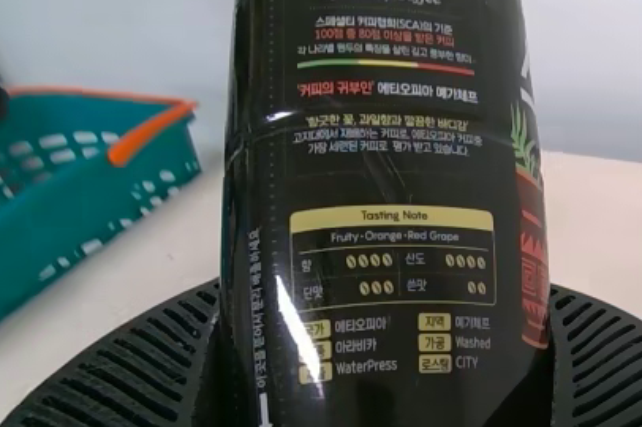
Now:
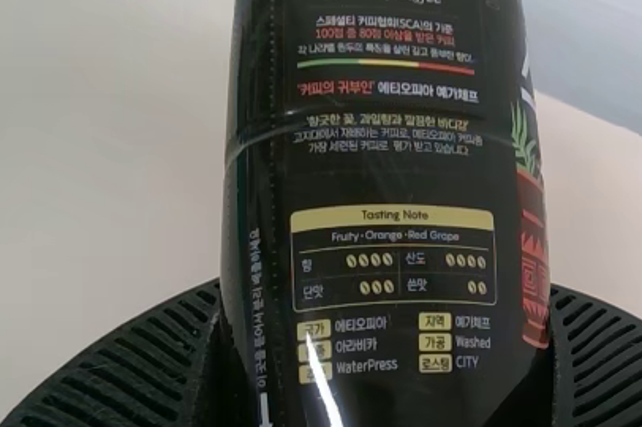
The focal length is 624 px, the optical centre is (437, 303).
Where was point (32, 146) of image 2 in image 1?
hidden
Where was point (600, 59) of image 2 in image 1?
out of view
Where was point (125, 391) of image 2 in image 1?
on the gripper
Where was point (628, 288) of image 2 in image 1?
out of view
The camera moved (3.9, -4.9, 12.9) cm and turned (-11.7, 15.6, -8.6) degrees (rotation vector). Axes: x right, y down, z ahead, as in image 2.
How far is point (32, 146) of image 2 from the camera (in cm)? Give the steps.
In image 1: hidden, so can't triangulate
Depth by eye ≈ 25.3 cm
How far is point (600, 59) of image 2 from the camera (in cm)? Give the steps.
In image 1: out of view, so can't triangulate
Depth by eye ≈ 35.0 cm
